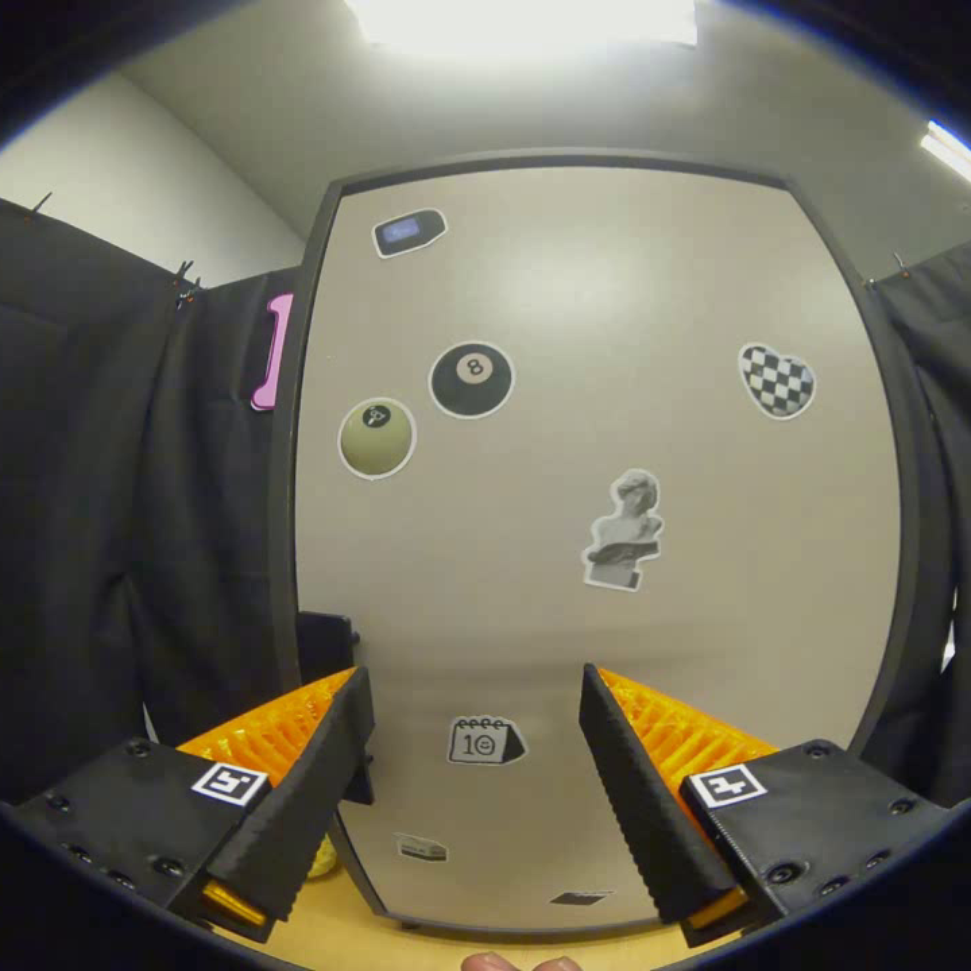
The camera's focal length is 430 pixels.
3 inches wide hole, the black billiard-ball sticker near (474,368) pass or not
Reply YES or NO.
YES.
